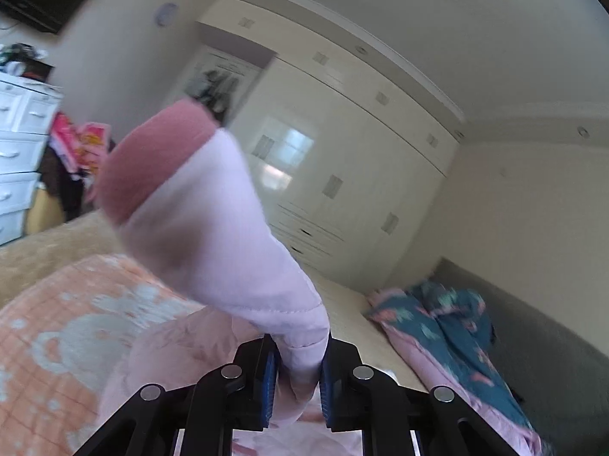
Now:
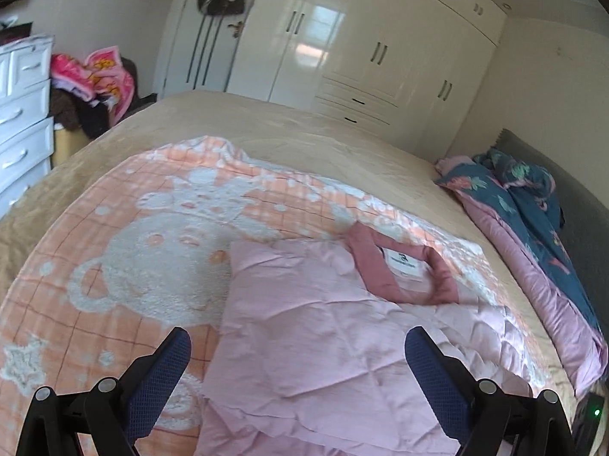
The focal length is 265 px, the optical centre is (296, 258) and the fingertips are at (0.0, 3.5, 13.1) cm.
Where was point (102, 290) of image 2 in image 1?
[58, 357]
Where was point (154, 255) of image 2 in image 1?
[98, 345]
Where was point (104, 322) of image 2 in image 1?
[55, 380]
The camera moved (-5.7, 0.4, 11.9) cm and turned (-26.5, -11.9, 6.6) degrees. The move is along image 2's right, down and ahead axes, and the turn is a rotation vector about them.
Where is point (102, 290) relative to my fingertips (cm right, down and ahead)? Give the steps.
Match in image 1: (58, 357)
Lens distortion: too large to triangulate
Depth by eye ~ 24.0 cm
Right of the camera ~ -22.0 cm
Down from the camera ~ 3.6 cm
Offset = (right, down, depth) - fingertips = (-22.0, 3.6, 24.0) - (0.0, 3.5, 13.1) = (-22.0, 0.1, 10.9) cm
Between the fingers? no
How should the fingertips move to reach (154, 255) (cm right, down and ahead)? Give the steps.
Match in image 1: (98, 345)
Lens distortion: too large to triangulate
Depth by eye ~ 30.3 cm
Right of the camera ~ -18.2 cm
Down from the camera ~ -0.4 cm
Offset = (right, down, depth) - fingertips = (-18.2, -0.4, 30.3) - (0.0, 3.5, 13.1) = (-18.2, -3.9, 17.2) cm
Between the fingers? no
